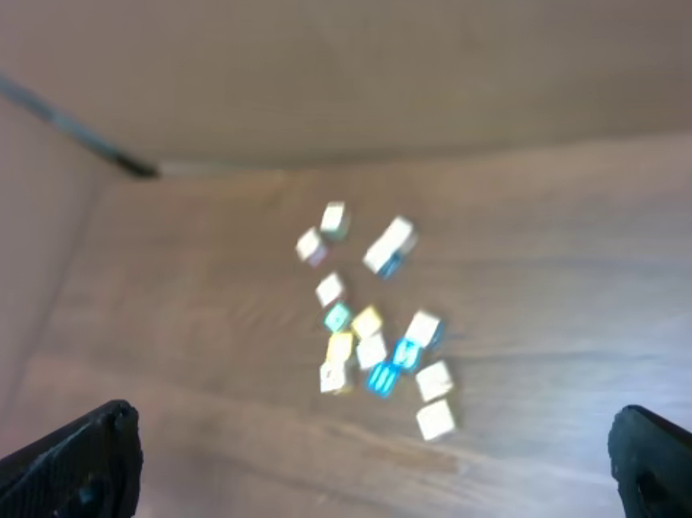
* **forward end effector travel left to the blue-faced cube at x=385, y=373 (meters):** 0.357
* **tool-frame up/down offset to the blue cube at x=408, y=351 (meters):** down 0.246
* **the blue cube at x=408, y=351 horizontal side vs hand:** right
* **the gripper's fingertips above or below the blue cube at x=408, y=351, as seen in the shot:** below
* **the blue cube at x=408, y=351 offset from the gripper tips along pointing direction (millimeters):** 363
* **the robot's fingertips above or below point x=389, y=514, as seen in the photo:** above
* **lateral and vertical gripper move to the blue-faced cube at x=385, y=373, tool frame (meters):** left 0.004, then down 0.273
